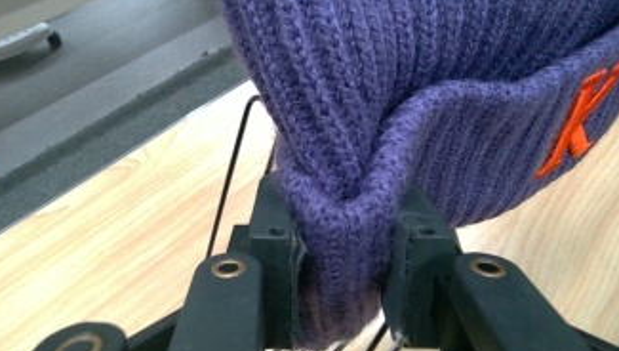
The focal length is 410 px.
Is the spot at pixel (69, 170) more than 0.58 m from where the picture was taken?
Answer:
yep
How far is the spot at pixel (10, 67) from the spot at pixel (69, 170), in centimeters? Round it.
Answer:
about 65 cm
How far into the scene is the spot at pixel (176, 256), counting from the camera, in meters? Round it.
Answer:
about 0.36 m
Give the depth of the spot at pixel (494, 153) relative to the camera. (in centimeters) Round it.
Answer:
about 10 cm
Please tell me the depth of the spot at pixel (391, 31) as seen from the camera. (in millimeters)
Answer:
about 82 mm
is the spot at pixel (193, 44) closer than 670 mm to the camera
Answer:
nope
